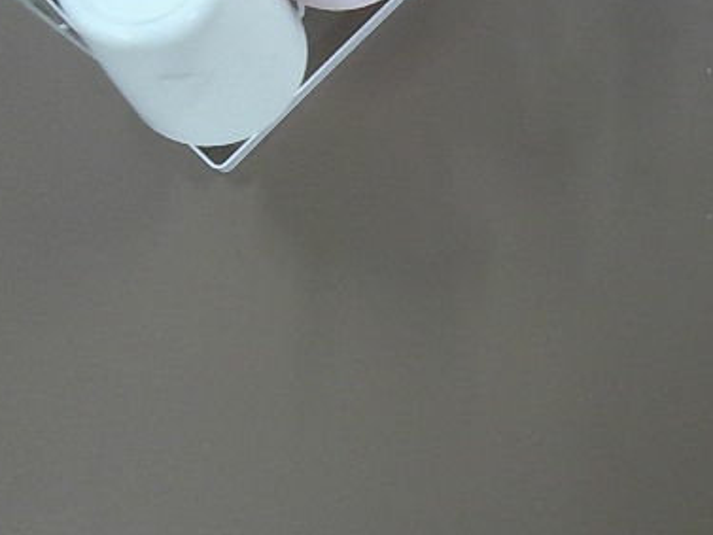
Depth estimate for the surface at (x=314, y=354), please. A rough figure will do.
43 cm
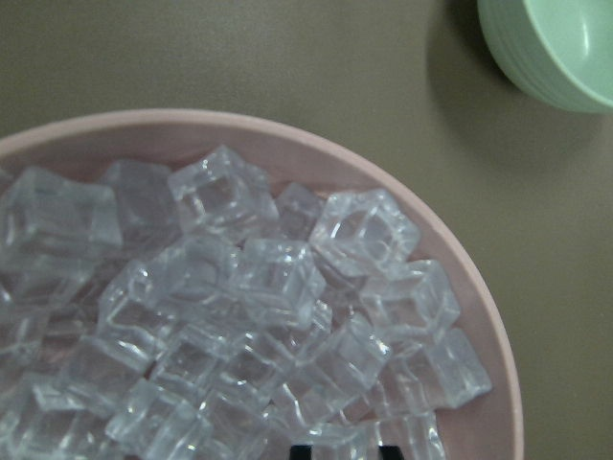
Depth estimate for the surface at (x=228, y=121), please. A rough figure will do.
11 cm
